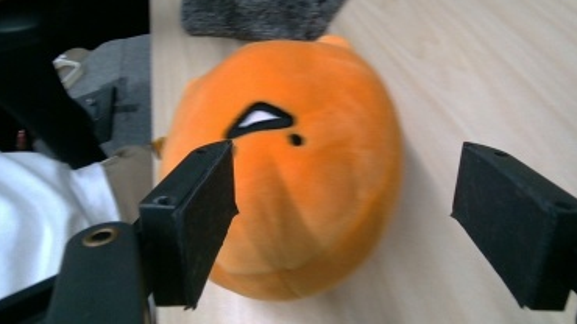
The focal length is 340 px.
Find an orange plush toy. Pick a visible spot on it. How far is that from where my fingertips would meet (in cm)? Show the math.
Where the fingertips would meet: pixel (338, 156), depth ≈ 11.2 cm
Orange plush toy: pixel (292, 98), depth ≈ 13.8 cm
Ahead = object depth − fingertip depth = 13.8 − 11.2 = 2.6 cm
Right of the fingertips ≈ -1.7 cm
Down from the fingertips ≈ -2.2 cm
Straight-line distance = √(ahead² + right² + down²) = √(2.6² + (-1.7)² + (-2.2)²) = 3.8 cm
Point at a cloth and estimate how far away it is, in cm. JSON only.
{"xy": [46, 200], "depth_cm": 29.9}
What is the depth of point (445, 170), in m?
0.22
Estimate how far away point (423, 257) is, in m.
0.19
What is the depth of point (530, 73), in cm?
25.3
